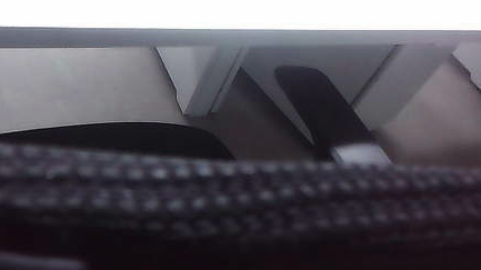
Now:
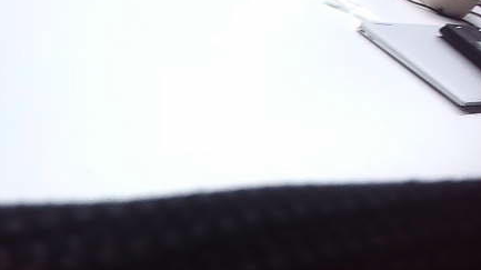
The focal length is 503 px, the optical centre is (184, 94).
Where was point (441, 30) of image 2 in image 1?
out of view
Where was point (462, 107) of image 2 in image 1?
out of view
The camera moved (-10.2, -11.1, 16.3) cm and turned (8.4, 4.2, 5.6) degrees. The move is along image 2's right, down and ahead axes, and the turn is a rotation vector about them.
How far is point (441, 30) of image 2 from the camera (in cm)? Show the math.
In image 1: out of view, so can't triangulate
Depth by eye ≈ 63.5 cm
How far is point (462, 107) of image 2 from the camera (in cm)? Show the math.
In image 1: out of view, so can't triangulate
Depth by eye ≈ 51.4 cm
